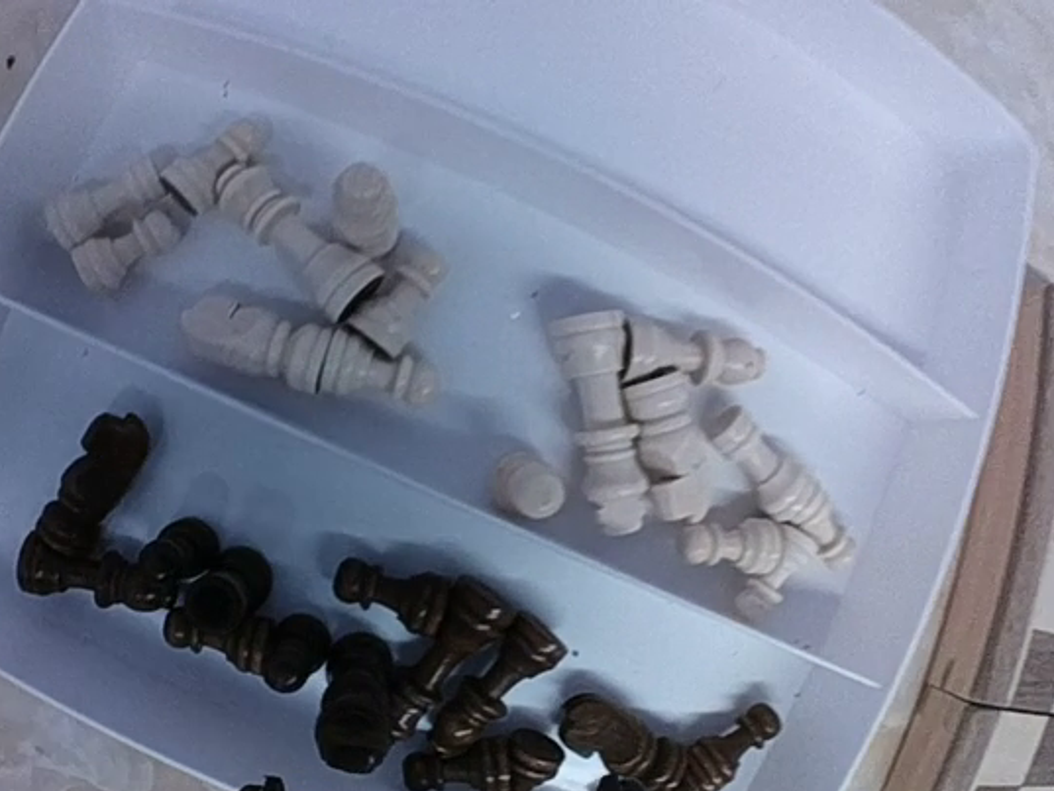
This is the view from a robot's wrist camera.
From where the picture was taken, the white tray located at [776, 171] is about eighteen centimetres away.
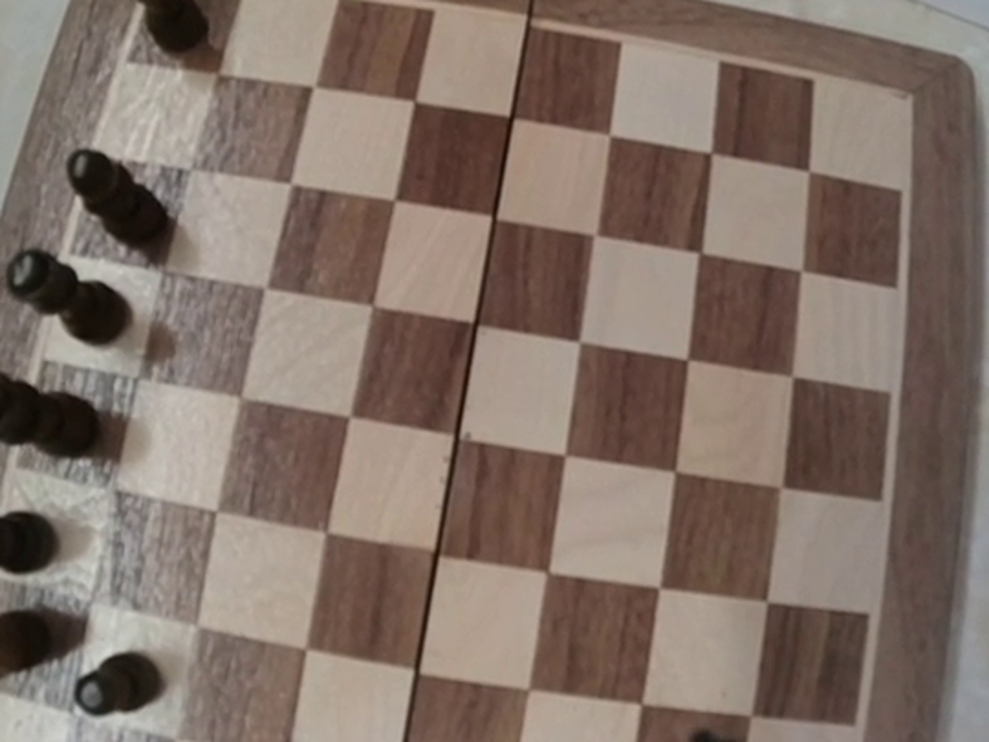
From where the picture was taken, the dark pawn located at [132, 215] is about twenty-four centimetres away.
